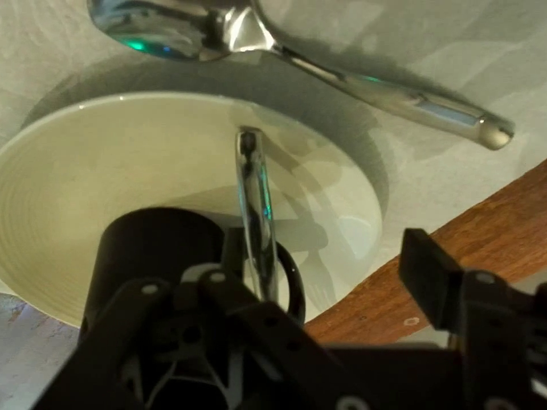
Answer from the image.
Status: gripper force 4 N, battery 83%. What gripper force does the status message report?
The reported gripper force is 4 N.

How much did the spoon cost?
Can't tell from the photo.

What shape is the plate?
The plate is round, though it looks oval from this angle.

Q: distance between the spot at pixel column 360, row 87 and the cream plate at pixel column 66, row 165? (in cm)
14.1

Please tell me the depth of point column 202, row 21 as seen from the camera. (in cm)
14.5

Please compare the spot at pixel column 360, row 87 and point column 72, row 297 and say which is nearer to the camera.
spot at pixel column 360, row 87

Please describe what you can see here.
A pale plate sits on a light grey surface with a dark object and a shiny metal utensil handle over it. A metal spoon lies beside the plate, and a strip of brown wood is nearby. Black gripper parts cover some of the view.

